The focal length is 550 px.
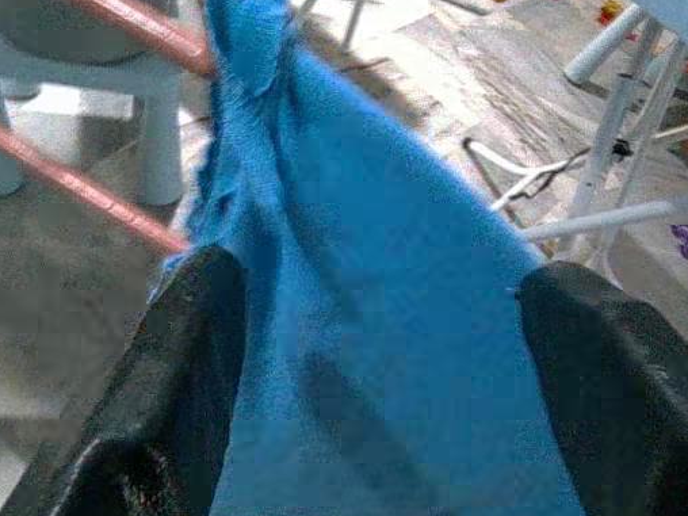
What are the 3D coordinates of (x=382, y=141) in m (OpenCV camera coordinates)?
(0.008, -0.025, 0.119)

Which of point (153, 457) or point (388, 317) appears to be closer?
point (153, 457)

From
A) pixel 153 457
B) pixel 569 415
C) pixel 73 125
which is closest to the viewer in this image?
pixel 153 457

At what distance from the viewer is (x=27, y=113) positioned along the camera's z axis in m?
0.97

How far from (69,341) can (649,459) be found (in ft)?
2.90

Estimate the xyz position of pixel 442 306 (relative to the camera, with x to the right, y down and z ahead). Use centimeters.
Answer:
(2.2, 1.1, 12.2)

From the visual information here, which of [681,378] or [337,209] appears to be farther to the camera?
[337,209]

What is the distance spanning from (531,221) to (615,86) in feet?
1.85

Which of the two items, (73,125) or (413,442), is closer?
(413,442)

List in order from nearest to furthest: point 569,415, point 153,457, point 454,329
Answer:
point 153,457
point 569,415
point 454,329

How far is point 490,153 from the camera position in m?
1.29

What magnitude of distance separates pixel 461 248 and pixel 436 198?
1.3cm

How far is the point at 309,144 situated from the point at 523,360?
65mm

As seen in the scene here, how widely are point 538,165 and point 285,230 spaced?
1436mm

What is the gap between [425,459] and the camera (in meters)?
0.14

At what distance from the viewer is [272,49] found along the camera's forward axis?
11.2 cm

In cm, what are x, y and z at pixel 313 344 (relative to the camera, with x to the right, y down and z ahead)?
(-0.7, 2.1, 13.1)

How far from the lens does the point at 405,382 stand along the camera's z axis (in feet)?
0.43

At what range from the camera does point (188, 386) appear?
0.215 feet

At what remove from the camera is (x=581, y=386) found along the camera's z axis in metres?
0.08

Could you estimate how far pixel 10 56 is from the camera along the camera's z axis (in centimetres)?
70.3

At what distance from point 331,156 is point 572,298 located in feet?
0.20

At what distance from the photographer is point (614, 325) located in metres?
0.07
